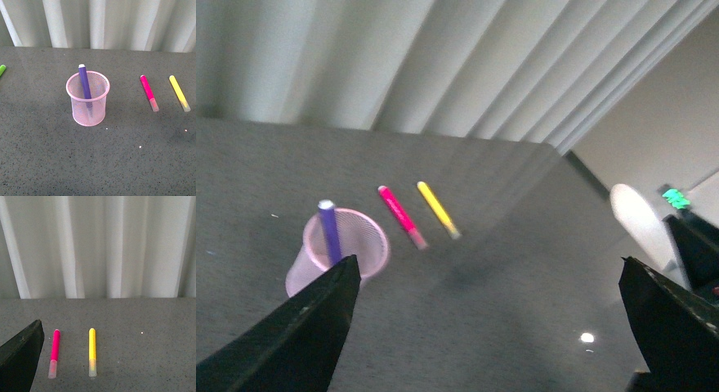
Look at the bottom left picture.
**Question:** left/right distance from the fingertips to the pink pen at [54, 352]
Give it in inches.
**Answer:** left by 4.8

**Question:** Along the gripper's own up/down axis, how far is the pink pen at [54, 352] from the gripper's pointing line, in inches?
**Answer:** down by 11.2

**Question:** How far forward must the end effector still travel before its fingertips draw even with the pink pen at [54, 352], in inches? Digits only.
**Answer:** 8.8

